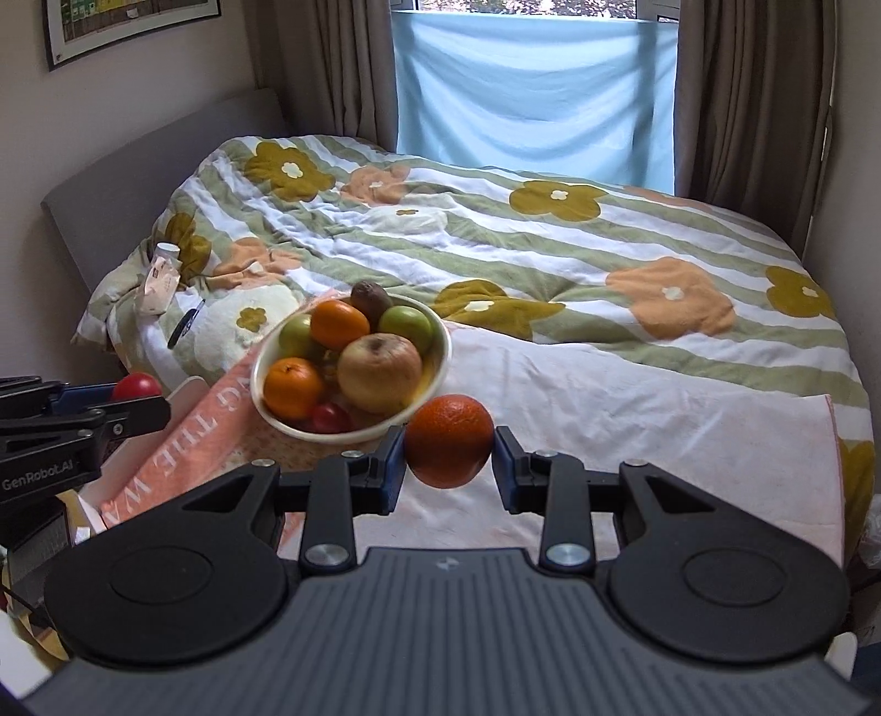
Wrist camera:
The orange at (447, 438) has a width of 2.8 cm.
